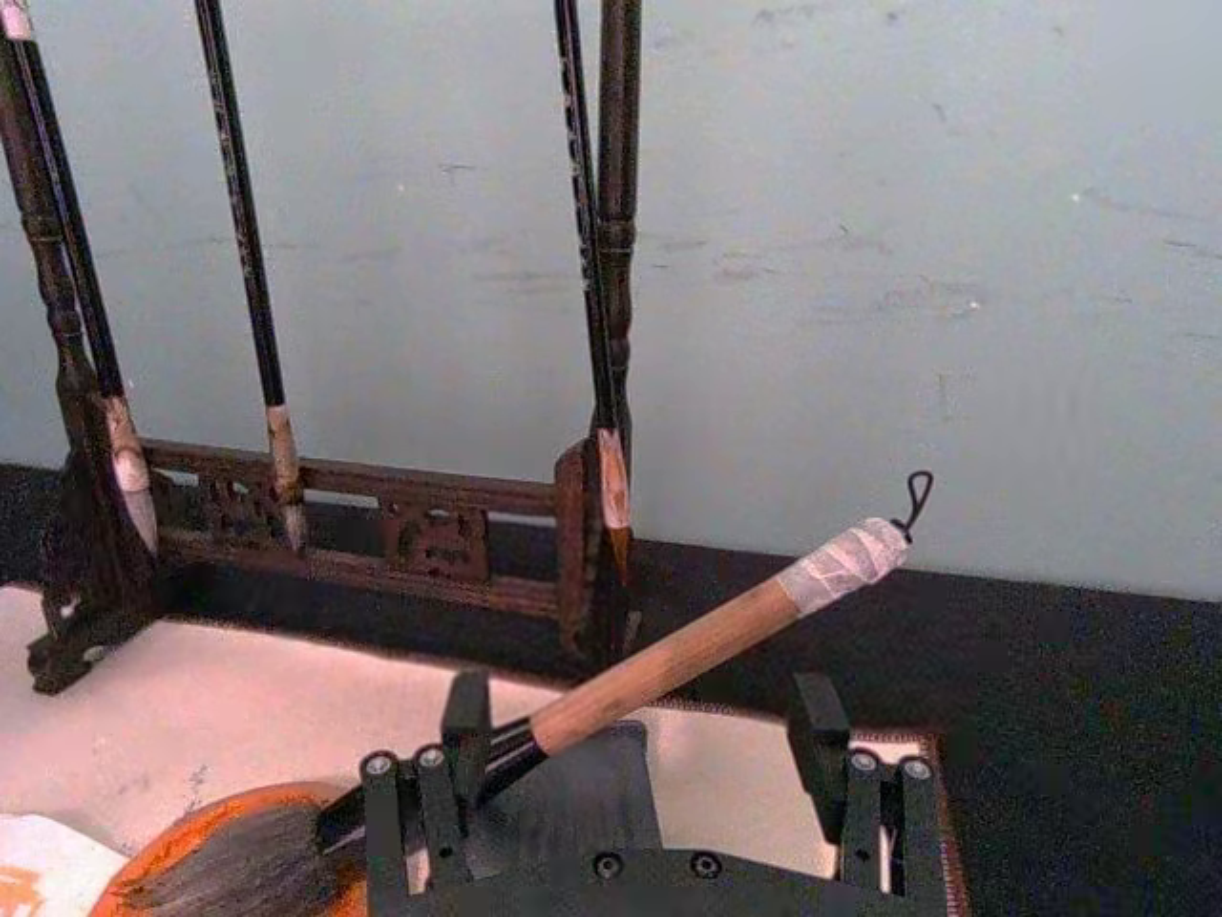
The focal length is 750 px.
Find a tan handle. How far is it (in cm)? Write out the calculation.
Location: (871, 549)
Edge pixels: (539, 742), (901, 533)
Size in pixels = √((901 - 539)² + (742 - 533)²) = 418 px
True size ≈ 11.5 cm
Depth = focal length × true size / size in pixels = 750 × 11.5 / 418 = 20.6 cm
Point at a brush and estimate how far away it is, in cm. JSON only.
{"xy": [281, 858], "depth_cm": 22.1}
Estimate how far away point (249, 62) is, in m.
0.424
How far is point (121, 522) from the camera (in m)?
0.350
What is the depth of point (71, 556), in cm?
34.3
